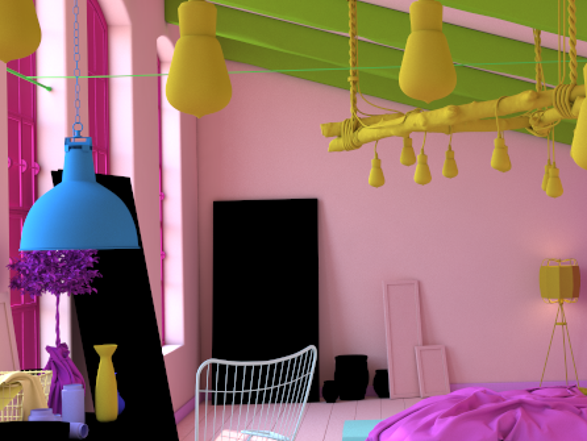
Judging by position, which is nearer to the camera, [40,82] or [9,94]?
[9,94]

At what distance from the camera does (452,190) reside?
508 inches

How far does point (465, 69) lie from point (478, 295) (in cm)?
294

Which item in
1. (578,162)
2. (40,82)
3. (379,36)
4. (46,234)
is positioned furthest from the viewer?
(379,36)

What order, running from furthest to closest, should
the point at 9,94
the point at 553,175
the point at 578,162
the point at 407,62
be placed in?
the point at 9,94, the point at 553,175, the point at 407,62, the point at 578,162

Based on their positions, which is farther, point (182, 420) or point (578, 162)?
point (182, 420)

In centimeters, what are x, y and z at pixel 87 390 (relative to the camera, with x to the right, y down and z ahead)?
(-138, 114, 805)

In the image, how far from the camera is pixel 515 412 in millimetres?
8501

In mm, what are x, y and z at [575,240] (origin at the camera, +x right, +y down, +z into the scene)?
(3146, 221, 12789)

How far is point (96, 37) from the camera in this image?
948 centimetres

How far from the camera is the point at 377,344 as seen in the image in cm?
1293

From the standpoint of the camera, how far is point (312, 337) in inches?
499

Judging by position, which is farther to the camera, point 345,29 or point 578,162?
point 345,29

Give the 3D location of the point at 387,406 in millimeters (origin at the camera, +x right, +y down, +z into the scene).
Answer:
(978, 1926, 12074)

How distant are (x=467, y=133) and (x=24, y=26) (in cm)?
1143

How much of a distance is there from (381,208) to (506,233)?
1.42 m

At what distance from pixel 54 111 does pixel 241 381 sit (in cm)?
557

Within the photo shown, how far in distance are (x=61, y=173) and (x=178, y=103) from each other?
5789mm

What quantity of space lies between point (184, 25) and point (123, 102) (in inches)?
318

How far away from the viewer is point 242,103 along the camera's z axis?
1308 centimetres

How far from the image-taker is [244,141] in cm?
1308

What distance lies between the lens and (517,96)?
20.5 ft

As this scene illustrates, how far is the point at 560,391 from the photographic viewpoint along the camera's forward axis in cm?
971
